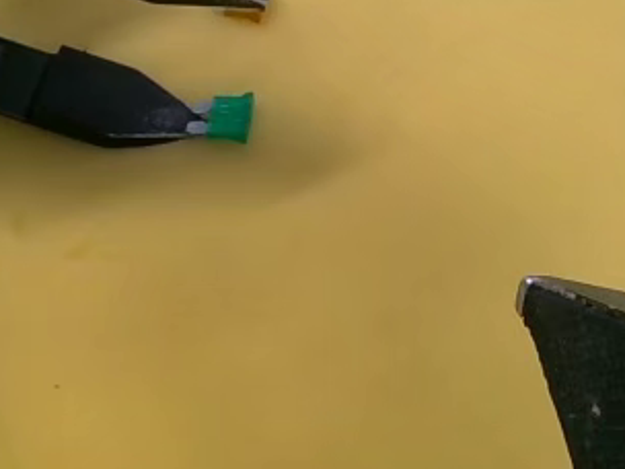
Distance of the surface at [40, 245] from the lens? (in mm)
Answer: Roughly 207 mm
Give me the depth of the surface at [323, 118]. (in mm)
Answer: Roughly 252 mm
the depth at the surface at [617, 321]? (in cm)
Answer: Roughly 9.0 cm
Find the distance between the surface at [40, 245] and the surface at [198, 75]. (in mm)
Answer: Roughly 83 mm
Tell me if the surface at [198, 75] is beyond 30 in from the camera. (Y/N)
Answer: N
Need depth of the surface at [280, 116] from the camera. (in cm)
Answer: Roughly 25.0 cm
